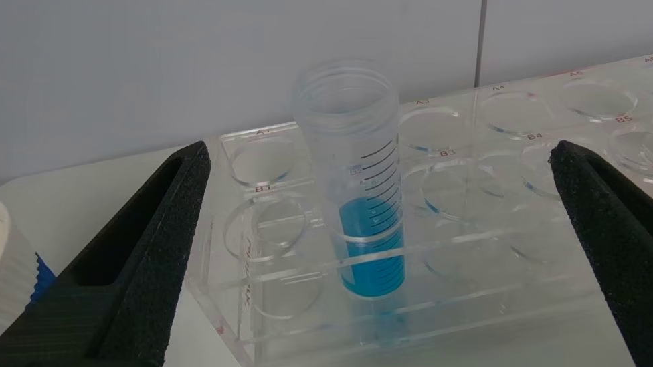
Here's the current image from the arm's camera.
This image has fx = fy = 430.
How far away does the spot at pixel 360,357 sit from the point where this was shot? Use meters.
0.198 meters
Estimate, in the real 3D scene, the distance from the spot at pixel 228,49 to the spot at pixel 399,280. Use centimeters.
19.2 centimeters
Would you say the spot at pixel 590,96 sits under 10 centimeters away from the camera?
no
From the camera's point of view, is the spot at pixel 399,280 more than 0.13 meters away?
yes
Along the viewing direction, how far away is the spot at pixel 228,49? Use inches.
11.3 inches
